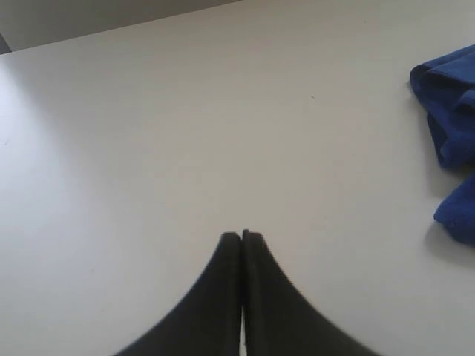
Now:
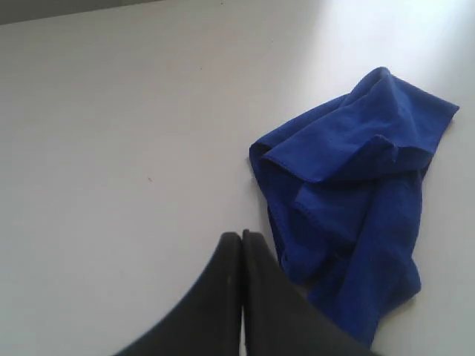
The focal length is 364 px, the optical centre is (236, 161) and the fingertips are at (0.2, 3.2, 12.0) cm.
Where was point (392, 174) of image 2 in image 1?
out of view
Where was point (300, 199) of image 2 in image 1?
[465, 96]
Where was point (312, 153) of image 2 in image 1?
out of view
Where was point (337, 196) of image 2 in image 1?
out of view
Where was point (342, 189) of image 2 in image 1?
out of view
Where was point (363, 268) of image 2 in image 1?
out of view
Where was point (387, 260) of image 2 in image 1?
out of view
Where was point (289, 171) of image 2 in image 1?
[453, 79]
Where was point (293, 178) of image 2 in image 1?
[457, 87]
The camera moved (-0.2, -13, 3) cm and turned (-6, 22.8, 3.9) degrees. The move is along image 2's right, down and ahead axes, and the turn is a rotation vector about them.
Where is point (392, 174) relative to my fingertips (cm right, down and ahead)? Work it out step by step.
Same point in image 1: out of view, so can't triangulate
Estimated depth ≈ 33.4 cm
Right of the camera = (x - centre x) × depth / focal length = (392 - 236) × 33.4 / 364 = 14.3 cm
Down from the camera = (y - centre y) × depth / focal length = (174 - 161) × 33.4 / 364 = 1.2 cm
From the fingertips = (right, down, depth) - fingertips = (14.3, 1.2, 33.4) - (0.2, 3.2, 12.0) = (14.1, -2.0, 21.4) cm
If I closed now, would that point be between the fingertips? no
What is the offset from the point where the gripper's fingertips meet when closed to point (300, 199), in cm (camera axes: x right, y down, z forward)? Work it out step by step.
Same point in image 1: (465, 96)
Lens distortion: small
With the camera's turn undone = (465, 96) rotated by (6, -22.8, -3.9) degrees = (294, 59)
Parallax in y = 59 - 199 = -140 px
Pixels from centre = 59 - 161 = -102 px
Depth = (focal length × move down - pixels from centre × move ahead) / parallax = (364 × (-13) - (-102) × 3) / (-140) = (-4732 - (-306)) / (-140) = -4426 / (-140) = 31.6 cm
Right of the camera = (x - centre x) × depth / focal length = (300 - 236) × 31.6 / 364 = 5.6 cm
Down from the camera = (y - centre y) × depth / focal length = (199 - 161) × 31.6 / 364 = 3.3 cm
From the fingertips = (right, down, depth) - fingertips = (5.6, 3.3, 31.6) - (0.2, 3.2, 12.0) = (5.4, 0.1, 19.6) cm
If I closed now, would that point be between the fingertips? no
